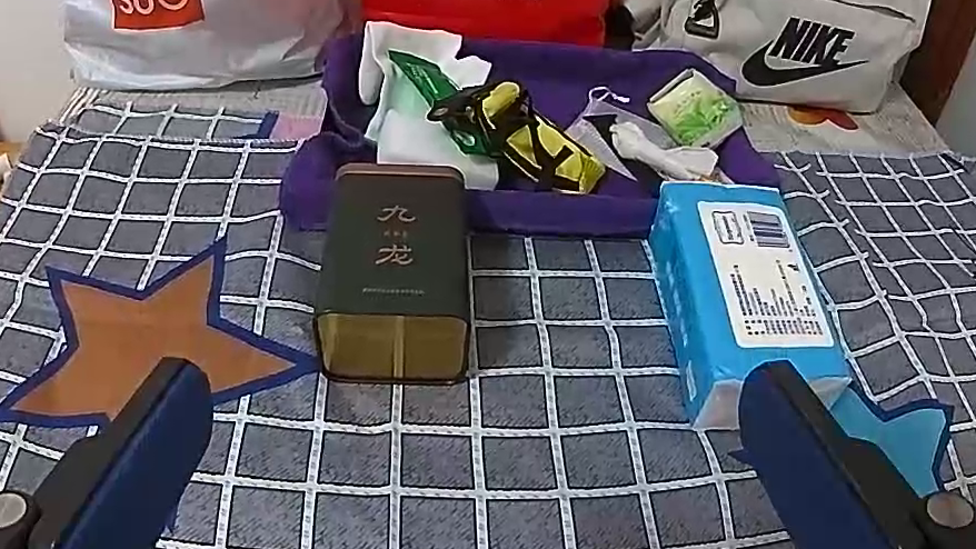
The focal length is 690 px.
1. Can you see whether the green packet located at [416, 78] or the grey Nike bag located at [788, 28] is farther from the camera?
The grey Nike bag lies farther out.
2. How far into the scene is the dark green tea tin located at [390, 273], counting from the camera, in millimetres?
Estimated at 352 millimetres.
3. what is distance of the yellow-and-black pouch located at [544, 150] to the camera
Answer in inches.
The depth is 19 inches.
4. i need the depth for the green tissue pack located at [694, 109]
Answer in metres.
That's 0.55 metres.
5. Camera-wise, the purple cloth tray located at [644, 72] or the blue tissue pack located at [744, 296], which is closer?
Going with the blue tissue pack.
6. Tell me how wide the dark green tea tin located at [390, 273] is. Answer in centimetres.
About 8 centimetres, judging by the image.
